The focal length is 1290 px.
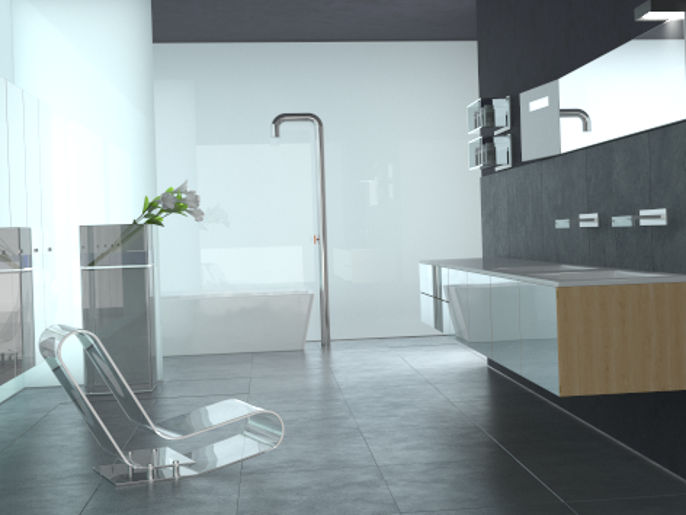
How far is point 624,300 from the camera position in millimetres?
6187

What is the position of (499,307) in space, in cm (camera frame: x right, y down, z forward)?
(94, 30, 773)

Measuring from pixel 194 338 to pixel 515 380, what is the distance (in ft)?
16.6

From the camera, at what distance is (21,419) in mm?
10232

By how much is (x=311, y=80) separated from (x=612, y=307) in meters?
10.6

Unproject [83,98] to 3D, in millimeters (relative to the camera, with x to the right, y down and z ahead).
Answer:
(-2414, -1495, 12390)

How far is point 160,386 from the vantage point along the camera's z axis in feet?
39.7

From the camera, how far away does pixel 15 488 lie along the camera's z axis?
7390 mm

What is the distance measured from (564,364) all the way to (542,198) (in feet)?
12.2

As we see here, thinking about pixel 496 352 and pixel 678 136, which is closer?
pixel 678 136

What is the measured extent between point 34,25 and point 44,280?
2607 mm

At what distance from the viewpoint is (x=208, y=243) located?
16306mm

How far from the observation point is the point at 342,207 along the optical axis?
16.4 metres

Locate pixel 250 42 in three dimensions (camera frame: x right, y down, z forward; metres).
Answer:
(-1.14, -2.68, 16.29)

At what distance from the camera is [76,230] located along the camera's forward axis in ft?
40.7

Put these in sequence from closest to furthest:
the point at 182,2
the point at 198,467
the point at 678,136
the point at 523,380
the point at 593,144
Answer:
the point at 678,136 < the point at 198,467 < the point at 593,144 < the point at 523,380 < the point at 182,2

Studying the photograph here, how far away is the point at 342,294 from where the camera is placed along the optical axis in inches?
646

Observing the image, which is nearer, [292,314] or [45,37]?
[45,37]

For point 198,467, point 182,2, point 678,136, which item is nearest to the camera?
point 678,136

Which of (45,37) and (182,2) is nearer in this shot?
(45,37)

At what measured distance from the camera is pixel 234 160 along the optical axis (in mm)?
16307

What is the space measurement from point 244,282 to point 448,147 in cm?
309

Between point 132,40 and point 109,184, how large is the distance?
1.38 m
